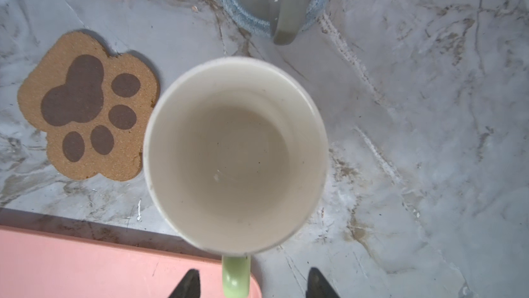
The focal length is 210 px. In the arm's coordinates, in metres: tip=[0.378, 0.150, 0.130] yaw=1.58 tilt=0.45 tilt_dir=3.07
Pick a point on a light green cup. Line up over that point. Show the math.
Light green cup: at (235, 154)
Where the gripper would land: (253, 262)
Error right in the image ≈ -0.014 m
Error up in the image ≈ 0.052 m
Image right, in the arm's axes = (cos(yaw), sin(yaw)) = (cos(1.58), sin(1.58)) = (-0.009, 1.000)
Image up, in the arm's axes = (-sin(yaw), cos(yaw)) = (-1.000, -0.009)
Move = error right · image right + error up · image up = -0.014 · (-0.009, 1.000) + 0.052 · (-1.000, -0.009) = (-0.052, -0.014) m
Goal = tip + move = (0.378, 0.150) + (-0.052, -0.014) = (0.326, 0.136) m
Length of the move = √((-0.052)² + (-0.014)²) = 0.054 m
Lined up already (within 0.02 m)? 0.054 ≥ 0.02, so no
